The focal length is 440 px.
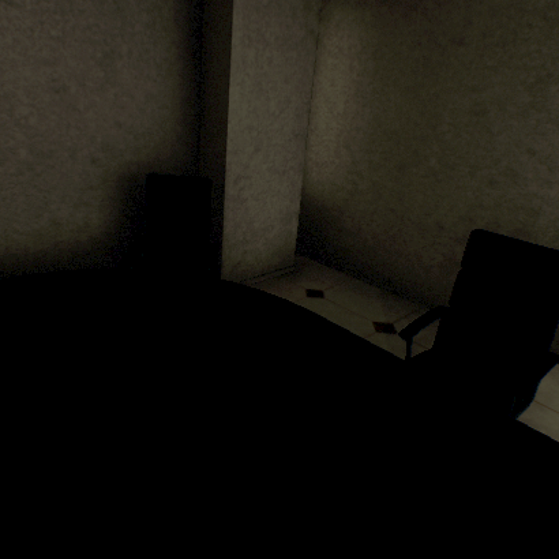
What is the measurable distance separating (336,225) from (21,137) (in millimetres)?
3053

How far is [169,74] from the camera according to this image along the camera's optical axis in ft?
10.8

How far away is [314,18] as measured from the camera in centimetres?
364

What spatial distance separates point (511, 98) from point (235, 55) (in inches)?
81.2

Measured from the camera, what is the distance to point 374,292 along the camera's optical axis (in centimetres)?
437

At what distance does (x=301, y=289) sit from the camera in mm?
4265

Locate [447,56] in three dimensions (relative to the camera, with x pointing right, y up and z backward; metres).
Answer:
(1.32, 1.79, -3.47)

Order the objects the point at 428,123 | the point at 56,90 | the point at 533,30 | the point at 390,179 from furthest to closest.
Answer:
the point at 390,179 → the point at 428,123 → the point at 533,30 → the point at 56,90

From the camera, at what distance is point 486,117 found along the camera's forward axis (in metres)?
3.41

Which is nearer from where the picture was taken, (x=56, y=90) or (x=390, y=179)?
(x=56, y=90)

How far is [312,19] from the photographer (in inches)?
143

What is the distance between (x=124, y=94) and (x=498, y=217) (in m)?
3.03

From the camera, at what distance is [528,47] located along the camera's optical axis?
3.11 metres

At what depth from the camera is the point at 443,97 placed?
3578 millimetres

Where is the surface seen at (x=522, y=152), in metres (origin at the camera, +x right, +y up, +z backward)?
(1.76, 0.95, -3.31)

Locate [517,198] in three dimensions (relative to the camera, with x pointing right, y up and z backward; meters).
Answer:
(1.76, 0.63, -3.42)

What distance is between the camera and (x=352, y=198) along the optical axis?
4431 millimetres

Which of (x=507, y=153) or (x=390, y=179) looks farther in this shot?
(x=390, y=179)

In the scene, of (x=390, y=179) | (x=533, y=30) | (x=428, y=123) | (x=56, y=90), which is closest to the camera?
(x=56, y=90)

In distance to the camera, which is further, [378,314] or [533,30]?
[378,314]

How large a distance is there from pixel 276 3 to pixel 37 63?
6.14ft

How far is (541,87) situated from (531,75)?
0.12m

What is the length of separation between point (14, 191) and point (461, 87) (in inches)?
135
